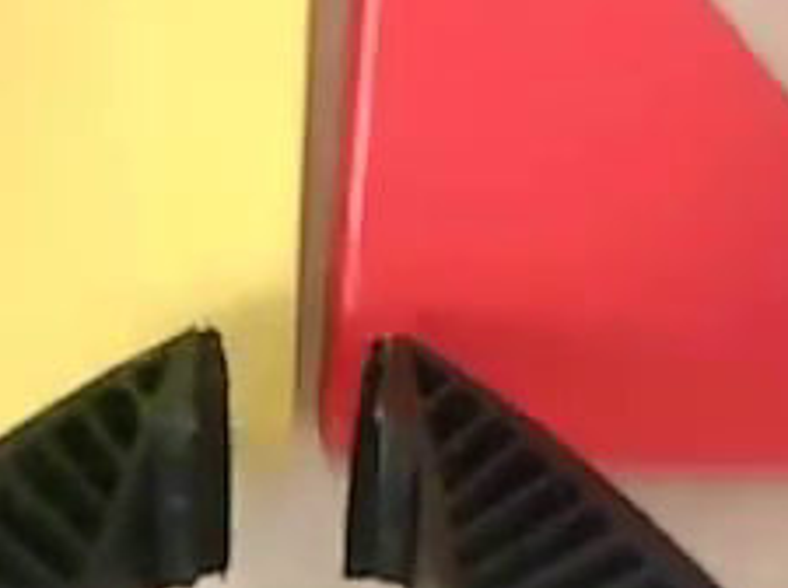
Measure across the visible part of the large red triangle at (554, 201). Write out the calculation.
Actual span: about 4.6 cm
Edges: (325, 387), (745, 49)
Span in the image = sqrt((745 - 325)^2 + (387 - 49)^2) = 539 px
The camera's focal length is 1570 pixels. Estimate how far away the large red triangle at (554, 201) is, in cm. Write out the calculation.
Distance = focal length * actual span / span in the image = 1570 * 4.6 / 539 = 13.4 cm
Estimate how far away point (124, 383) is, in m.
0.116
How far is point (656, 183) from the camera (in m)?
0.134
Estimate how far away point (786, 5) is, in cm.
13.4
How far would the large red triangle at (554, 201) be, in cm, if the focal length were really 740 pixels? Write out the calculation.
Distance = focal length * actual span / span in the image = 740 * 4.6 / 539 = 6.3 cm
